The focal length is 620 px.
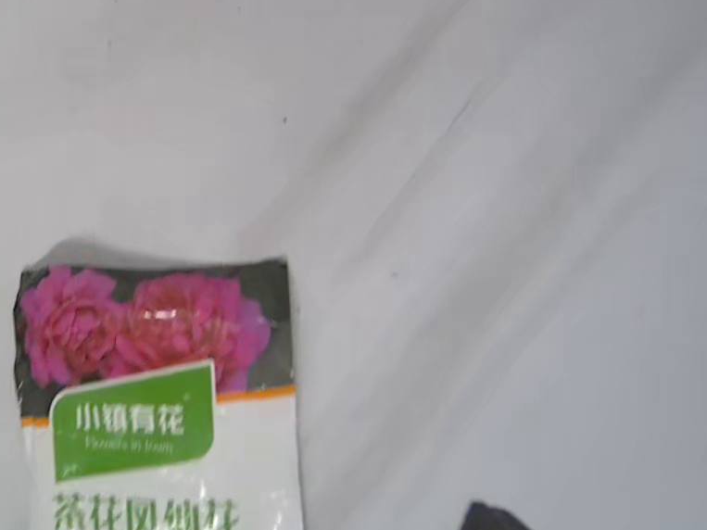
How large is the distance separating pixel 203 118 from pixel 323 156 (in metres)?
0.04

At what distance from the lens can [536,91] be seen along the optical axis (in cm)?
21.6

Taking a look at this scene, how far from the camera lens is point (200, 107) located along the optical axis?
217 mm

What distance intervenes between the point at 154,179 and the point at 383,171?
8.0 centimetres

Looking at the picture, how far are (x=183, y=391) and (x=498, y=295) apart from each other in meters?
0.11

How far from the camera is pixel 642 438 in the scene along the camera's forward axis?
217 millimetres

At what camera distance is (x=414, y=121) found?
0.22 meters

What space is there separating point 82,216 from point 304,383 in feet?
0.32

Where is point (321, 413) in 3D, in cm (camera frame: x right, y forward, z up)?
(-1.3, 21.9, -4.5)

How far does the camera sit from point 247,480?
219mm

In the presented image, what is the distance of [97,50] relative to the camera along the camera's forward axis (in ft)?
0.71

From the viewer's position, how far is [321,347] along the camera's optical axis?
8.60 inches

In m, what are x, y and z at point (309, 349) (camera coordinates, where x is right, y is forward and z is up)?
(-0.017, 0.219, -0.026)

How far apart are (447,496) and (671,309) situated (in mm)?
82

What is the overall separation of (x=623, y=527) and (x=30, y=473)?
19.1cm

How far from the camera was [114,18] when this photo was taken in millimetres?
217

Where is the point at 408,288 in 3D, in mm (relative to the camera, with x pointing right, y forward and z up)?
(15, 218, -6)

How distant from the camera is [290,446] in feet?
0.72
